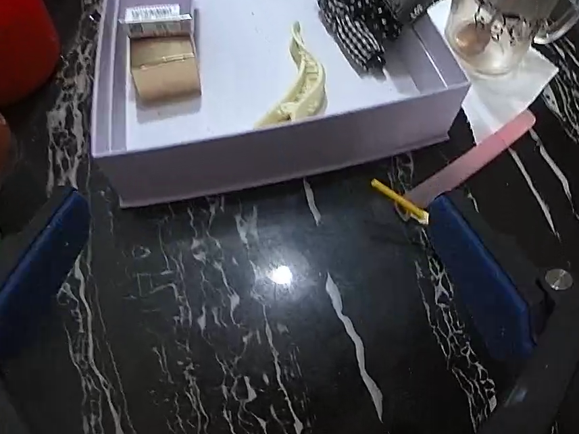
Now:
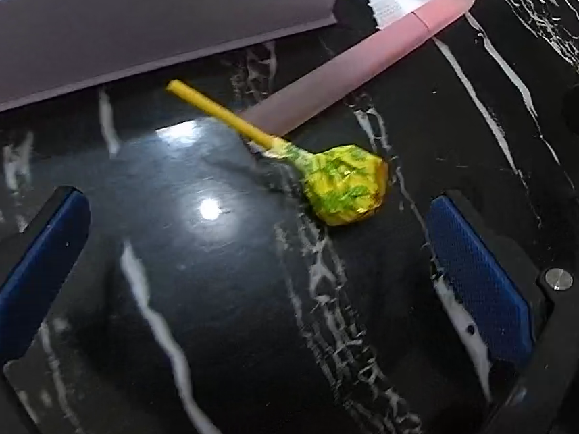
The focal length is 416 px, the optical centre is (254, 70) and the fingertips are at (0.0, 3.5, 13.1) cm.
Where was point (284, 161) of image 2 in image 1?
[422, 225]
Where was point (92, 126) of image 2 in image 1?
[300, 204]
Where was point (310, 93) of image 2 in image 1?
[436, 187]
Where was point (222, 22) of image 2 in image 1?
[384, 142]
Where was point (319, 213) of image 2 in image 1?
[440, 256]
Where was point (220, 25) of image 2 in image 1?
[383, 143]
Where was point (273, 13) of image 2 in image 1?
[414, 136]
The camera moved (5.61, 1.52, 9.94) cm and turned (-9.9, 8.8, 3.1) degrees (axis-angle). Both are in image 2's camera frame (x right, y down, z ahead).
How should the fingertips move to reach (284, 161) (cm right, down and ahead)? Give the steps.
In image 1: (422, 225)
Lens distortion: too large to triangulate
Depth ≈ 14.8 cm
Right of the camera = (x - centre x) × depth / focal length = (284 - 254) × 14.8 / 416 = 1.1 cm
Down from the camera = (y - centre y) × depth / focal length = (161 - 70) × 14.8 / 416 = 3.2 cm
Offset = (right, down, depth) - fingertips = (1.1, 3.2, 14.8) - (0.0, 3.5, 13.1) = (1.1, -0.3, 1.7) cm
Between the fingers? no
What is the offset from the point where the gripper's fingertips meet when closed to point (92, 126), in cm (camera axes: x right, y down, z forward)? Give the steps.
In image 1: (300, 204)
Lens distortion: too large to triangulate
Depth ≈ 15.2 cm
Right of the camera ≈ -6.3 cm
Down from the camera ≈ 2.2 cm
Offset = (right, down, depth) - fingertips = (-6.3, 2.2, 15.2) - (0.0, 3.5, 13.1) = (-6.3, -1.3, 2.1) cm
Between the fingers? no
